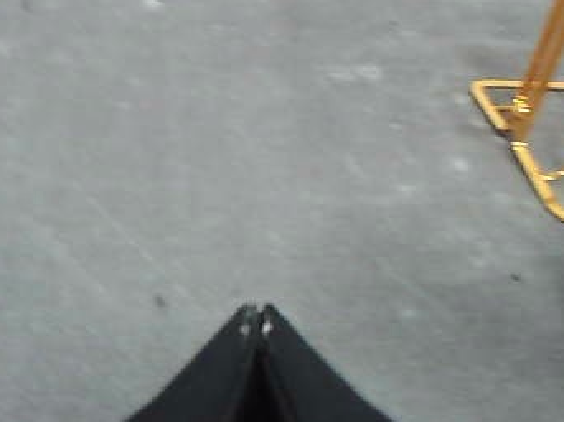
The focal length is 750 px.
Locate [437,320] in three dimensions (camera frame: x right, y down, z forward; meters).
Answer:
(0.060, 0.042, 0.293)

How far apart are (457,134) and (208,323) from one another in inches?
7.50

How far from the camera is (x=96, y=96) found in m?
0.383

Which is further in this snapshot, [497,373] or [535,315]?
[535,315]

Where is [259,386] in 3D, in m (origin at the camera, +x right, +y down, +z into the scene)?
(-0.003, 0.026, 0.114)

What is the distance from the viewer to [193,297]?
285 mm

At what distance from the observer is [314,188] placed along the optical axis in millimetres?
347

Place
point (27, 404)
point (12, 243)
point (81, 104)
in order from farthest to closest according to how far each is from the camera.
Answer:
point (81, 104) → point (12, 243) → point (27, 404)

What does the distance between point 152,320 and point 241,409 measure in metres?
0.173

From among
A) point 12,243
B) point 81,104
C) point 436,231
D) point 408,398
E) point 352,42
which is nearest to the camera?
point 408,398

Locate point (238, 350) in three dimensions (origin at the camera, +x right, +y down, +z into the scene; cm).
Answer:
(-0.6, 2.0, 11.0)

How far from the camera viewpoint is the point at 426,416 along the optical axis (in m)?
0.258

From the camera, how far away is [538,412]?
0.871 feet

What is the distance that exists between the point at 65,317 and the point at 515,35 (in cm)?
36.5

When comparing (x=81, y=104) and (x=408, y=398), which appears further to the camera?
(x=81, y=104)

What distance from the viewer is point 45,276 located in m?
0.283

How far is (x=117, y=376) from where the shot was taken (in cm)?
25.3

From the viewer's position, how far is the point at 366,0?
520mm

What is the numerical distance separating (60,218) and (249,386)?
0.217m

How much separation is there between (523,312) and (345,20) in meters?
0.256

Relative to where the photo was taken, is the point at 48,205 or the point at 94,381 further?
the point at 48,205

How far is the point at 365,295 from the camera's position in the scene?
0.298 m

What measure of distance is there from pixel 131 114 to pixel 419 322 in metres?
0.178
